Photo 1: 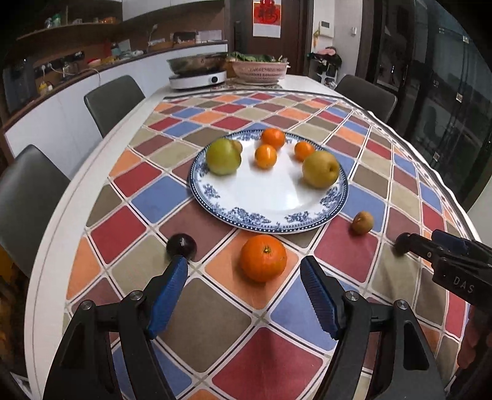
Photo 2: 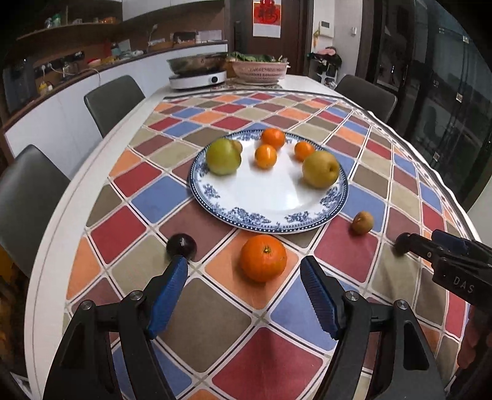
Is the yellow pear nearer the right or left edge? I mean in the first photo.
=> right
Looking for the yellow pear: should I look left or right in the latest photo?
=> right
